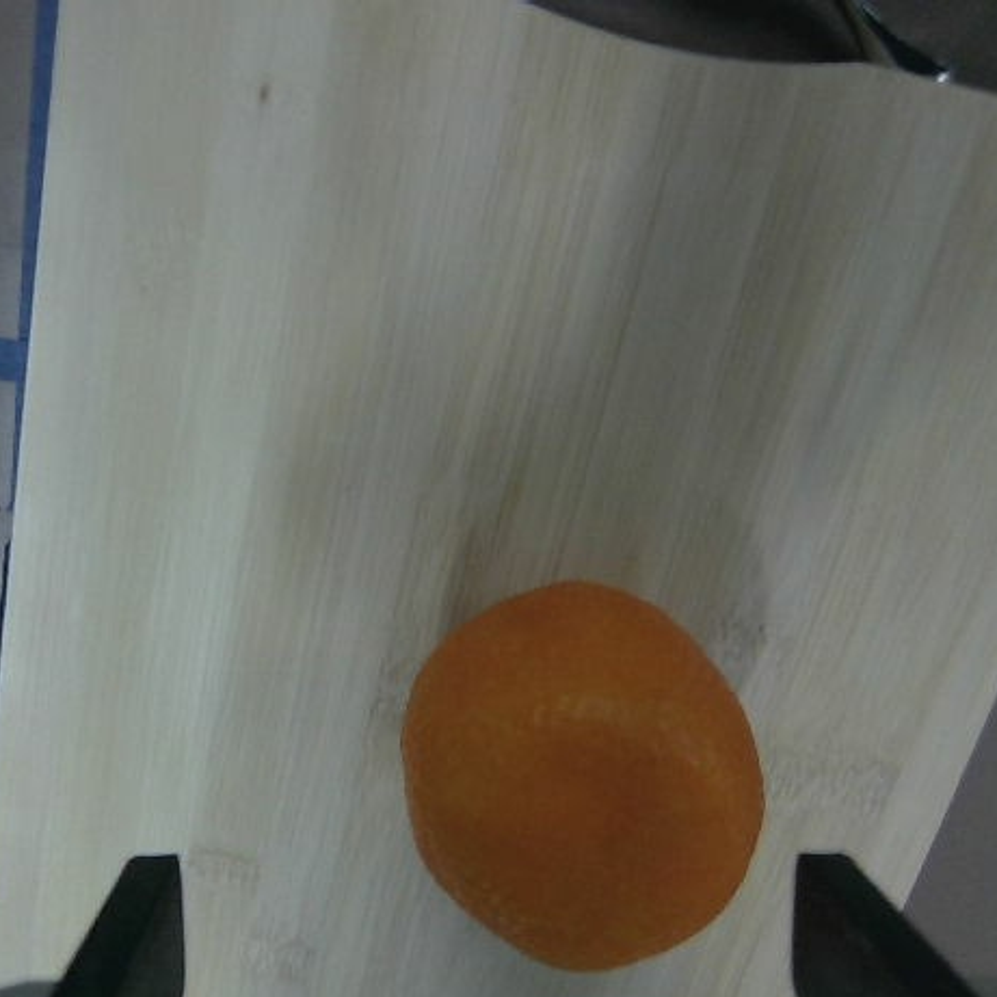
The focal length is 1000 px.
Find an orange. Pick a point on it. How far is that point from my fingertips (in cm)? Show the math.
Where the fingertips would meet: pixel (479, 882), depth ≈ 16.0 cm
Orange: pixel (585, 799), depth ≈ 17.8 cm
Ahead = object depth - fingertip depth = 17.8 - 16.0 = 1.8 cm
Right of the fingertips ≈ 2.0 cm
Down from the fingertips ≈ -0.8 cm
Distance = √(ahead² + right² + down²) = √(1.8² + 2.0² + (-0.8)²) = 2.8 cm
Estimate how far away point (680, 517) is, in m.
0.233
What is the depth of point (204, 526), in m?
0.235
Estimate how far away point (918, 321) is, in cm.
21.9
